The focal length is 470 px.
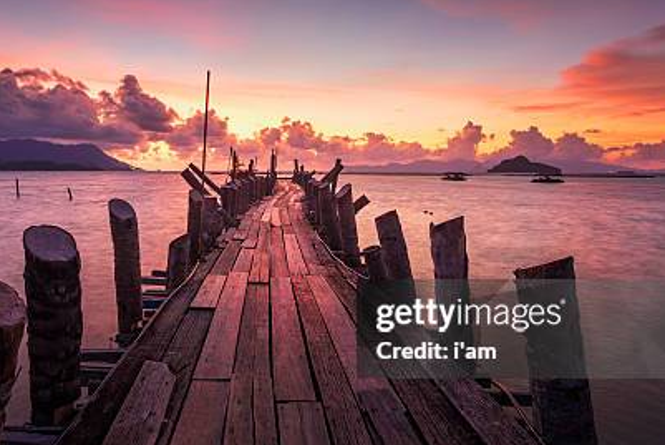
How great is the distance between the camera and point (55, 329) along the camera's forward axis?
3.89m

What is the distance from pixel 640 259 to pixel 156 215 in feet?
111

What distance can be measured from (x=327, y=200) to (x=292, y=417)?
10504 millimetres

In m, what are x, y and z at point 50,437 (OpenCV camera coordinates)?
(-2.32, 1.78, 3.61)

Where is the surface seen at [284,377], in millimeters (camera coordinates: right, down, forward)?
(-428, 1329, 4022)

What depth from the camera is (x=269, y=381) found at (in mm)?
3942

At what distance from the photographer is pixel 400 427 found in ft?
11.1

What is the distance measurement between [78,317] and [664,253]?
2850 cm

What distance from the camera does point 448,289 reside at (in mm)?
4758

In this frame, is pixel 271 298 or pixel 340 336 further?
pixel 271 298

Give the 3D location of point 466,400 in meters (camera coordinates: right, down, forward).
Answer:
(1.00, 1.37, 3.82)

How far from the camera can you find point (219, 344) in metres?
4.65

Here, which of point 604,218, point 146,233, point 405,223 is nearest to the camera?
point 146,233

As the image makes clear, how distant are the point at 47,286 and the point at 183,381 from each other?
4.74 ft

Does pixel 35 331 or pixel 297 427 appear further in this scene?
pixel 35 331

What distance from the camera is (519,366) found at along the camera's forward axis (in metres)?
9.92

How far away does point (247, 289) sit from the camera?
22.4 ft

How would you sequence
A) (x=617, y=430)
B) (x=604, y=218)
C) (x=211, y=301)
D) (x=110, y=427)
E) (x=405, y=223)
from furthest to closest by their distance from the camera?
1. (x=604, y=218)
2. (x=405, y=223)
3. (x=617, y=430)
4. (x=211, y=301)
5. (x=110, y=427)

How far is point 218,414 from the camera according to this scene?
335 centimetres

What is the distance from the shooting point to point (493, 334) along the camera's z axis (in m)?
11.1

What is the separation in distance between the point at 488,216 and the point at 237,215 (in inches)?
1219

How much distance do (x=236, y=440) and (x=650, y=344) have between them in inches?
462

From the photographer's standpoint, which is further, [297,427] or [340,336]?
[340,336]
